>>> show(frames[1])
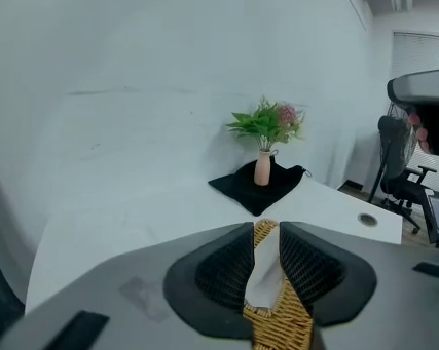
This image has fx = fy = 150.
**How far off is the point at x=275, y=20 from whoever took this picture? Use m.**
0.405 m

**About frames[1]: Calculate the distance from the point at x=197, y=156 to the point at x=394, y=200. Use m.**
2.110 m

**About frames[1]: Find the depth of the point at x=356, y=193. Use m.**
1.658 m

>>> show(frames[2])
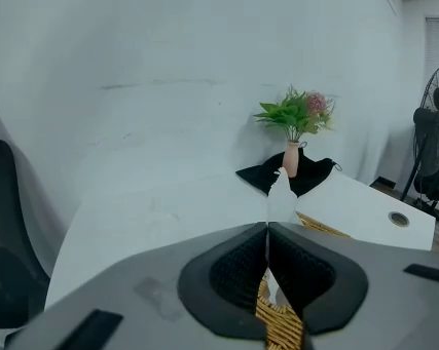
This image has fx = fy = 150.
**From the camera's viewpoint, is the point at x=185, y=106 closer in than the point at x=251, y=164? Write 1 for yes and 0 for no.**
1

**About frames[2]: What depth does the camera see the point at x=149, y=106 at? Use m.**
0.388 m

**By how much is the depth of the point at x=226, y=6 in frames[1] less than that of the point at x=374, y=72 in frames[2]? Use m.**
0.269 m

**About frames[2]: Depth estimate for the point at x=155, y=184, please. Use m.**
0.493 m

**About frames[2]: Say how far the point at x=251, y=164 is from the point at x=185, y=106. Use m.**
0.314 m

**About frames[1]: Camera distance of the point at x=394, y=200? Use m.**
1.076 m

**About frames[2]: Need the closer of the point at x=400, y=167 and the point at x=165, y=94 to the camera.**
the point at x=165, y=94

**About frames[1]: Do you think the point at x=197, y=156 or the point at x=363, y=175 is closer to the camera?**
the point at x=197, y=156

